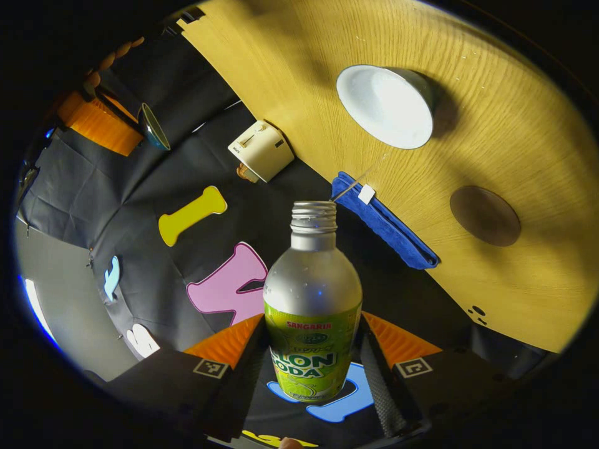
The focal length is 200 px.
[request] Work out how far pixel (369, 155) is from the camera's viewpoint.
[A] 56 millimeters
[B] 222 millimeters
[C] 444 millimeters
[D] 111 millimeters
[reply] B
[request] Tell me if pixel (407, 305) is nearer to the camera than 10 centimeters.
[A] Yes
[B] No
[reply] B
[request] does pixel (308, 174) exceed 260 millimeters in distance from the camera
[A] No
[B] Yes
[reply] B
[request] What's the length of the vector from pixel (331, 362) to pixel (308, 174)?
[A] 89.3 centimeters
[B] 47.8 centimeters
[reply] B
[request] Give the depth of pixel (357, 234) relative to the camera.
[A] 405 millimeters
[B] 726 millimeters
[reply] A
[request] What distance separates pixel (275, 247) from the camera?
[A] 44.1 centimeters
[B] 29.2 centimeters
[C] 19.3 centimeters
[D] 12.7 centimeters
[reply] A
